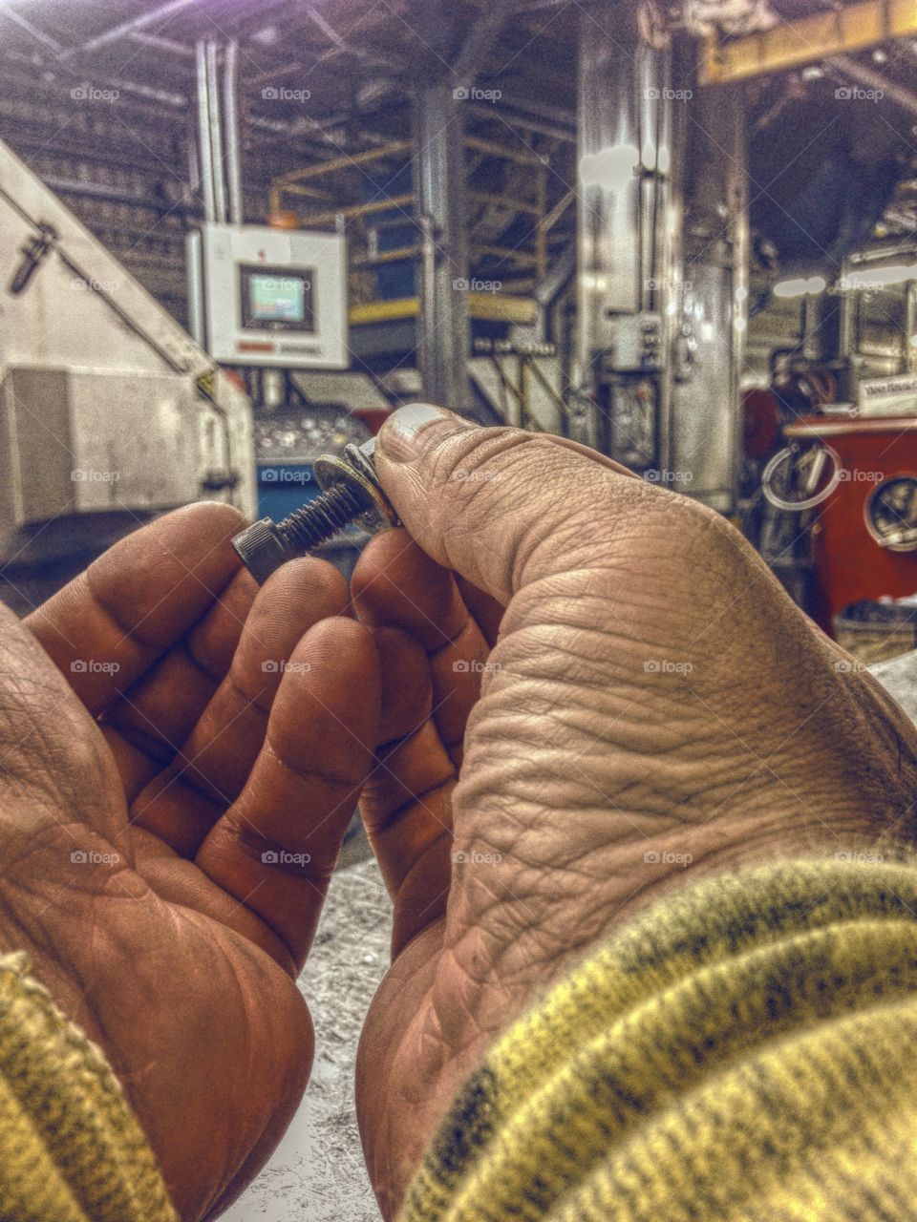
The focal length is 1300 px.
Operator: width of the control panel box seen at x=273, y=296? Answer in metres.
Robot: 0.54 metres.
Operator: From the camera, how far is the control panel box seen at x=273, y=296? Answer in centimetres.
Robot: 441 centimetres.
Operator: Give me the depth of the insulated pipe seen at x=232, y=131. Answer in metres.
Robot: 4.51 metres.
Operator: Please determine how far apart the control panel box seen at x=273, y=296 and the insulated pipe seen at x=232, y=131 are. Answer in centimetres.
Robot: 62 centimetres.
